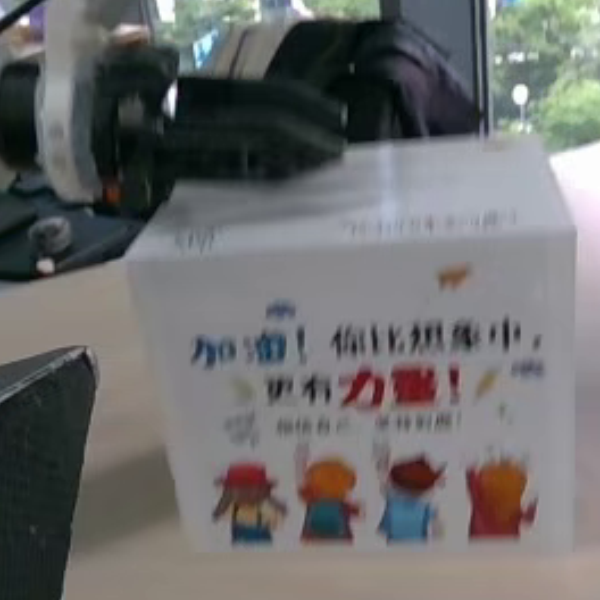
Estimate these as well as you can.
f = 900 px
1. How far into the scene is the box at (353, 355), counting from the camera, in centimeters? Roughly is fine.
33 centimeters.
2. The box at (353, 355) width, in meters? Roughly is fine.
0.16 meters.
